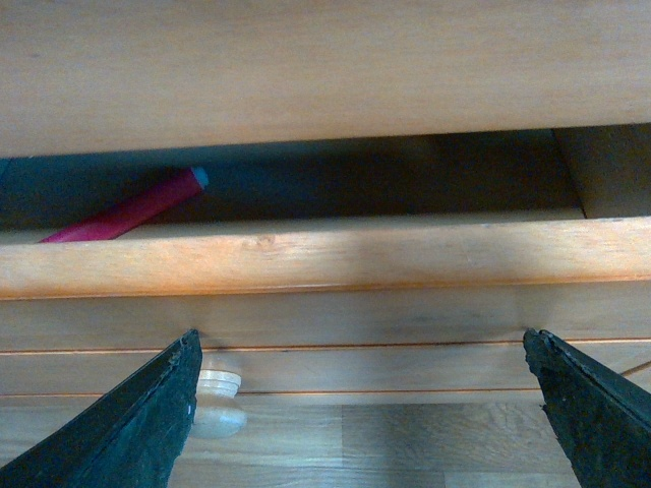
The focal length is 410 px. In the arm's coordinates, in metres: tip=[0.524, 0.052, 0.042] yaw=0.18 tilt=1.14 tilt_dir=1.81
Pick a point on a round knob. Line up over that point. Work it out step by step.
Round knob: at (220, 417)
Where the gripper would land: (358, 339)
Error right in the picture: about -0.041 m
Error up in the picture: about -0.013 m
Picture right, in the arm's axes = (cos(yaw), sin(yaw)) = (cos(0.18), sin(0.18)) = (0.984, 0.179)
Picture up, in the arm's axes = (-sin(yaw), cos(yaw)) = (-0.179, 0.984)
Move = error right * picture right + error up * picture up = -0.041 * (0.984, 0.179) + (-0.013) * (-0.179, 0.984) = (-0.038, -0.020) m
New position = tip + move = (0.524, 0.052) + (-0.038, -0.020) = (0.486, 0.032) m
Distance to move = sqrt((-0.038)^2 + (-0.020)^2) = 0.043 m
Lined up before the move (within 0.02 m)? 0.043 >= 0.02, so no
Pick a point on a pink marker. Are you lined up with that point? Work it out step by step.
Pink marker: at (116, 221)
Where the gripper would land: (358, 339)
Error right in the picture: about -0.126 m
Error up in the picture: about 0.092 m
Picture right, in the arm's axes = (cos(yaw), sin(yaw)) = (cos(0.18), sin(0.18)) = (0.984, 0.179)
Picture up, in the arm's axes = (-sin(yaw), cos(yaw)) = (-0.179, 0.984)
Move = error right * picture right + error up * picture up = -0.126 * (0.984, 0.179) + 0.092 * (-0.179, 0.984) = (-0.140, 0.068) m
New position = tip + move = (0.524, 0.052) + (-0.140, 0.068) = (0.384, 0.120) m
Distance to move = sqrt((-0.140)^2 + 0.068^2) = 0.156 m
Lined up (within 0.02 m)? 0.156 >= 0.02, so no
